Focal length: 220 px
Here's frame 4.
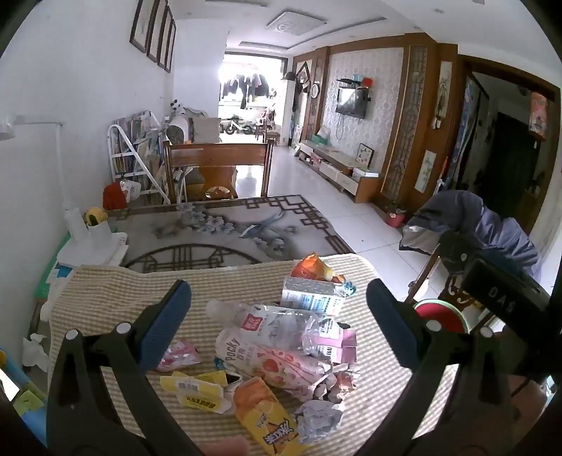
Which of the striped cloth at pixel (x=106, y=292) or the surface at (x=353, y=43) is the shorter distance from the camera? the striped cloth at pixel (x=106, y=292)
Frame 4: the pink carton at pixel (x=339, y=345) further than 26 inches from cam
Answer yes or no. no
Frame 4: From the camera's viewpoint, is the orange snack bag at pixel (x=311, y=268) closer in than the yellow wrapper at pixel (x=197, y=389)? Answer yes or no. no
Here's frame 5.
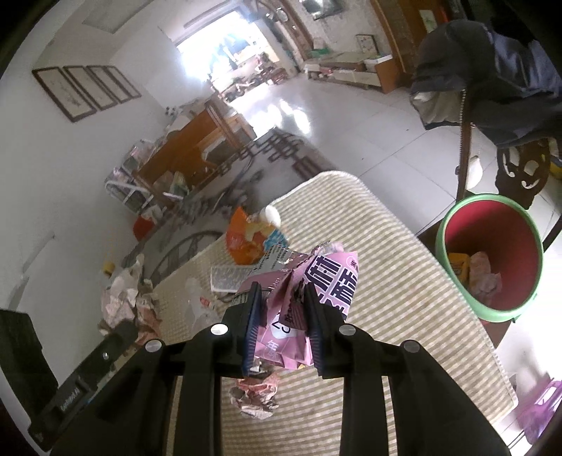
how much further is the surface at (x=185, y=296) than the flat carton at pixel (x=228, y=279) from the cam ~5.3 inches
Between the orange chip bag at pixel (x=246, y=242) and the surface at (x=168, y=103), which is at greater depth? the surface at (x=168, y=103)
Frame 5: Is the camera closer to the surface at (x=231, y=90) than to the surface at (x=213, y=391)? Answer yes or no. no
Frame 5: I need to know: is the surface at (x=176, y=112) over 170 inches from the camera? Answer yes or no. no
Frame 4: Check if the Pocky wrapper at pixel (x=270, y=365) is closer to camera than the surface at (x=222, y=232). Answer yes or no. yes
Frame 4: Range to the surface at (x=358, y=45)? ~96.5 inches
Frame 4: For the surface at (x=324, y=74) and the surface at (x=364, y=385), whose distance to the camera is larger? the surface at (x=324, y=74)
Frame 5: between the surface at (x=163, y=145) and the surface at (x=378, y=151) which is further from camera the surface at (x=378, y=151)
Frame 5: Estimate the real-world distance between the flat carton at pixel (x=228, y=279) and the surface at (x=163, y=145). ~25.4 inches
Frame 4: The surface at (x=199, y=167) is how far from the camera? ~29.4 inches
